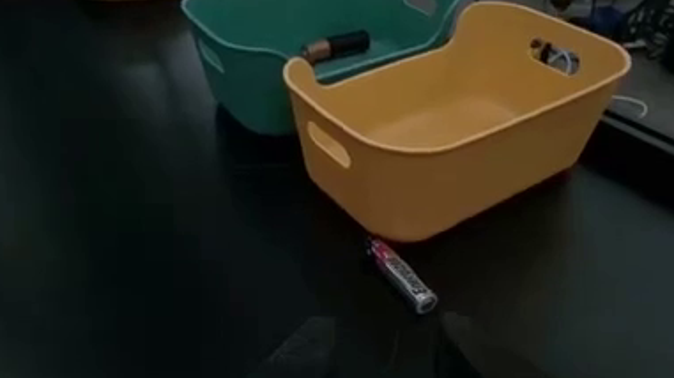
> the yellow bin, width
No need to be exact.
Roughly 0.16 m
> The yellow bin is how far from the camera? No need to be exact.
Roughly 0.35 m
